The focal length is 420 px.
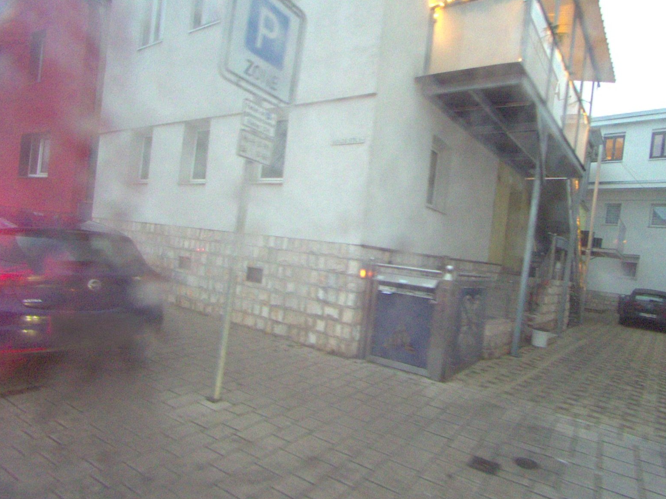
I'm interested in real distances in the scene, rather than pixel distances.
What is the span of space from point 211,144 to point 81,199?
543cm

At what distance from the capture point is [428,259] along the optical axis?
23.3ft

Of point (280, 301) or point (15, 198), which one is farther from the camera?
point (15, 198)

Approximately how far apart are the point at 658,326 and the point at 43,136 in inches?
888

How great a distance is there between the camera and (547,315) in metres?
9.39

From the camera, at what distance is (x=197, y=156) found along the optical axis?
8532 millimetres

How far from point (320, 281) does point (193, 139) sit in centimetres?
432

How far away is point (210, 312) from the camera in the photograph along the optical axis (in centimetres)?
743

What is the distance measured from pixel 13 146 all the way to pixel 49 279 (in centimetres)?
1207

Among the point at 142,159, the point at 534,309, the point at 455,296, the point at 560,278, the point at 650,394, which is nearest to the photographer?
the point at 455,296

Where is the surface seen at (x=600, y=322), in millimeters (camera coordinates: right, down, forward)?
(10096, 2666, 15429)

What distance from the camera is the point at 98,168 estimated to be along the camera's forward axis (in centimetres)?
1042

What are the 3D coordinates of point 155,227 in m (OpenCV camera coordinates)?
(-3.56, -0.41, 8.77)

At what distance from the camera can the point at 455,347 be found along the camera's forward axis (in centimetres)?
532

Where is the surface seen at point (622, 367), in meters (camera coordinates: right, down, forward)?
(5.29, 2.08, 7.41)

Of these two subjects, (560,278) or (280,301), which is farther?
(560,278)

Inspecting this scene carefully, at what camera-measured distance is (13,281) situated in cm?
361

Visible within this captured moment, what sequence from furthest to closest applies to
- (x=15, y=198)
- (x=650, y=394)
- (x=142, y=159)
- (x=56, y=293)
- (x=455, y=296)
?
(x=15, y=198), (x=142, y=159), (x=650, y=394), (x=455, y=296), (x=56, y=293)

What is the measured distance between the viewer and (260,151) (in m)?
3.75

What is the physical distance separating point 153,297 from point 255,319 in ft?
7.92

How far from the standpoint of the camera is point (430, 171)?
22.7 ft

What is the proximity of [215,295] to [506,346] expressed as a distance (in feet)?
16.6
